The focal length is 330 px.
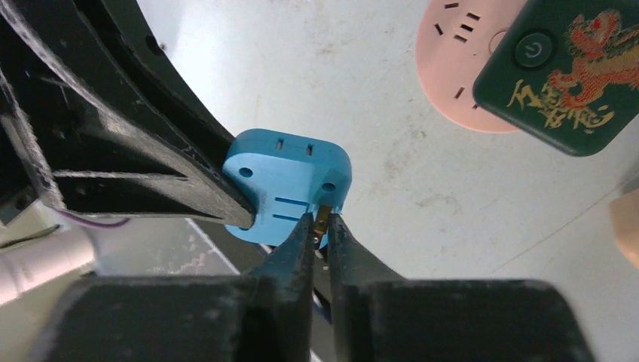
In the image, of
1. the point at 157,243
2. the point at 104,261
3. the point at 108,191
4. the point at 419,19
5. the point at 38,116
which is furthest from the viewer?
the point at 104,261

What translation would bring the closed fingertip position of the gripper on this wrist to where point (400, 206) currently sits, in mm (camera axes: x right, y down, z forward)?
(67, 3, 126)

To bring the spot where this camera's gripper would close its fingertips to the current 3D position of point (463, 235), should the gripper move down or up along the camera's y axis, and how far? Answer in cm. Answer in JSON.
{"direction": "down", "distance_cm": 2.5}

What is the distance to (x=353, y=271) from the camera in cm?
8.1

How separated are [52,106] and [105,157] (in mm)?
26

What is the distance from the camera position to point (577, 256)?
21.8cm

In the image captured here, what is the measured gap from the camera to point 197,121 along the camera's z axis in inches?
5.42

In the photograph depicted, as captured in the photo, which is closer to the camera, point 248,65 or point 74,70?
point 74,70

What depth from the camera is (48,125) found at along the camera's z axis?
111mm

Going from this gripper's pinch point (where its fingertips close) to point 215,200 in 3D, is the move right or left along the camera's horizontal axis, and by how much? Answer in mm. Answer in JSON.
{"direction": "left", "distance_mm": 46}

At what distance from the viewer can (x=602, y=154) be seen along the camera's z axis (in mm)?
195

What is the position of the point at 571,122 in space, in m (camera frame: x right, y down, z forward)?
(0.099, -0.023, 0.128)

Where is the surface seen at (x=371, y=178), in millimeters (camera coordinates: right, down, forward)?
(42, -3, 283)

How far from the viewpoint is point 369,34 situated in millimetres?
246

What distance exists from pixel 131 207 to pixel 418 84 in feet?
0.659

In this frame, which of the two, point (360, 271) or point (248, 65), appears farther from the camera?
point (248, 65)

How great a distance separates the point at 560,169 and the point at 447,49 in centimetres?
10.7

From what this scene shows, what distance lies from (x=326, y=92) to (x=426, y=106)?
87mm

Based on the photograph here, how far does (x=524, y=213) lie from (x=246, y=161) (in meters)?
0.200

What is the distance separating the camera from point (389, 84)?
0.819ft

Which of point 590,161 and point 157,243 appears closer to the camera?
point 590,161

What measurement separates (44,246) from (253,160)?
0.684m

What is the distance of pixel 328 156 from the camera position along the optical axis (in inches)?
5.39

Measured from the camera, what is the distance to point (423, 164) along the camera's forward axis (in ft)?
0.835

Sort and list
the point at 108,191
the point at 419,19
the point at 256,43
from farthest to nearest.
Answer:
the point at 256,43 > the point at 419,19 > the point at 108,191

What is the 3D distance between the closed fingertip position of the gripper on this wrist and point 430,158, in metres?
0.136

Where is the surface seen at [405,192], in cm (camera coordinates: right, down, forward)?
(6.9, 0.9, 27.0)
